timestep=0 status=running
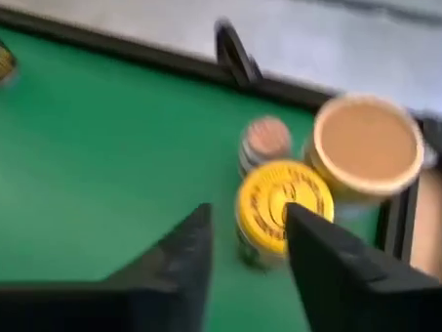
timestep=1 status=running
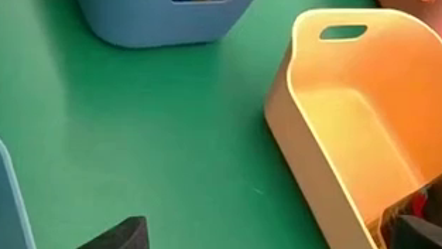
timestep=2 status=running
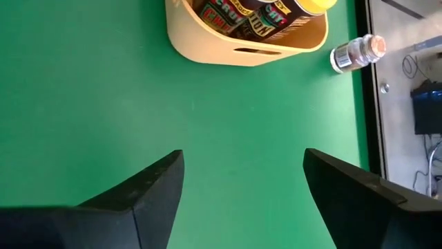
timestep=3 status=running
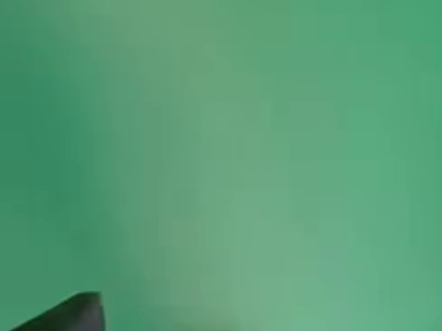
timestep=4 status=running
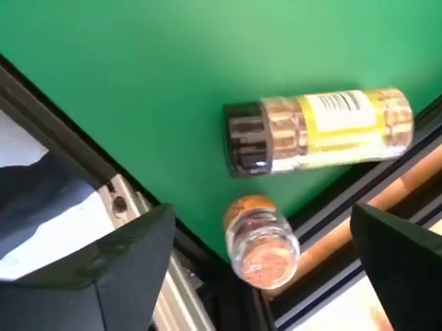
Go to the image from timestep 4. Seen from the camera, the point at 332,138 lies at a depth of 17.3 cm.
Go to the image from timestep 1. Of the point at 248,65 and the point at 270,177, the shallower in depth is the point at 270,177.
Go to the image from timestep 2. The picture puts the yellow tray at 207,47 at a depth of 18.3 cm.
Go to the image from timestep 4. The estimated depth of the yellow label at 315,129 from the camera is 17.2 cm.
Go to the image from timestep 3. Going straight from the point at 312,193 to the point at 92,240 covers 9.7 cm.
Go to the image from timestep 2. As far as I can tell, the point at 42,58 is 17.2 cm from the camera.
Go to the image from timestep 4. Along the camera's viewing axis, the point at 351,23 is 18.6 cm out.
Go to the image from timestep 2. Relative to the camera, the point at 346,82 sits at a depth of 35.5 cm.
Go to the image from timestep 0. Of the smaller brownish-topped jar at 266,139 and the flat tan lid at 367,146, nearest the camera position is the flat tan lid.
